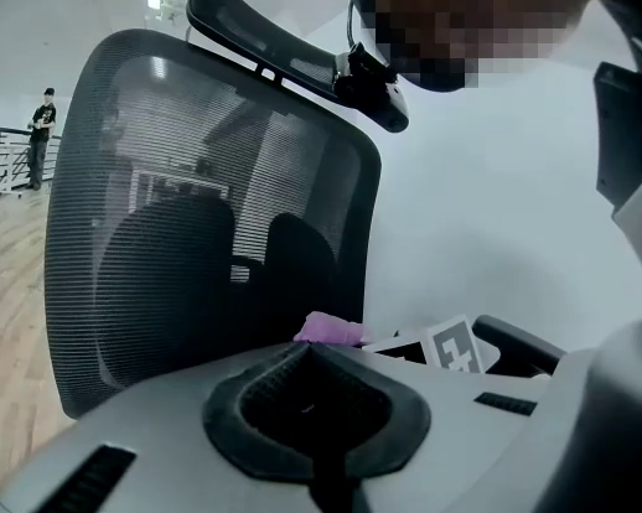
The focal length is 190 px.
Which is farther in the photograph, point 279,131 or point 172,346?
point 279,131

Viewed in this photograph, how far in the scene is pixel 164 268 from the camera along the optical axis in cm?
15.1

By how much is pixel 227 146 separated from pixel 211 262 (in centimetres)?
13.3

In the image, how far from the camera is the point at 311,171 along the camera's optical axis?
0.25m

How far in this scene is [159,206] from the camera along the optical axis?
0.14m

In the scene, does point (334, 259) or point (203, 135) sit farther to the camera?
point (334, 259)

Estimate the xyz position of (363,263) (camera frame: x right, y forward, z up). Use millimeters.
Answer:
(74, 320, -12)

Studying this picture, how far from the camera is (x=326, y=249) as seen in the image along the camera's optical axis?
0.27 meters

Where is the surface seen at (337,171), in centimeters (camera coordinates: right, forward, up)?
(2.7, 27.8, 13.3)

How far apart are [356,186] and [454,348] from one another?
0.26 metres

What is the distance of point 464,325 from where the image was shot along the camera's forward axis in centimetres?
15.2

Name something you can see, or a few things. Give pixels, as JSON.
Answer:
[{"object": "person", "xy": [37, 135]}, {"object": "headrest", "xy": [281, 48]}, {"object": "black mesh office chair", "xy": [208, 221]}]

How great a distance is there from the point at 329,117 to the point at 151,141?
25.4cm

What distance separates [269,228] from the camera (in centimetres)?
21.9

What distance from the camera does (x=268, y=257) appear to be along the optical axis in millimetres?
220

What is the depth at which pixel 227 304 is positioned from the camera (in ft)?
0.63

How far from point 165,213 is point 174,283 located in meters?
0.07
